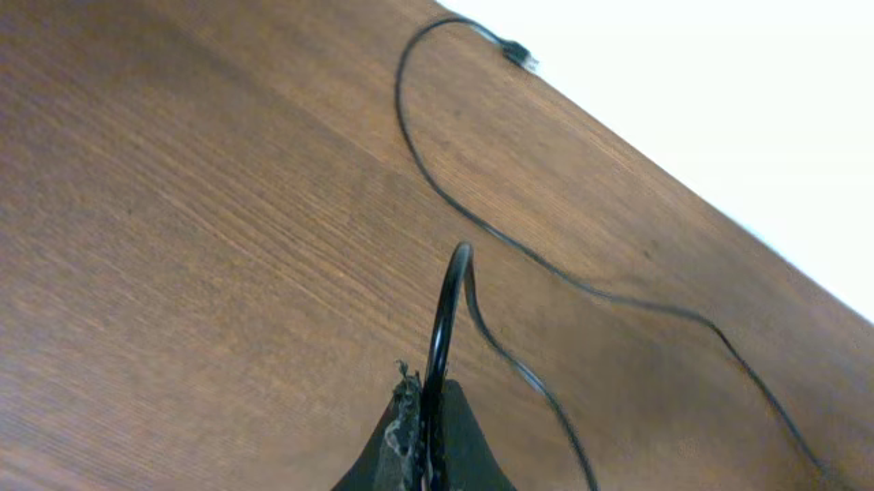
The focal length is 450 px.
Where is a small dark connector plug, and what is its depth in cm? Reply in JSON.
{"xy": [516, 53], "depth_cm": 36.0}
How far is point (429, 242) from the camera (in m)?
0.31
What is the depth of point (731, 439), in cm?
35.2
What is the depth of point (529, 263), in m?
0.33
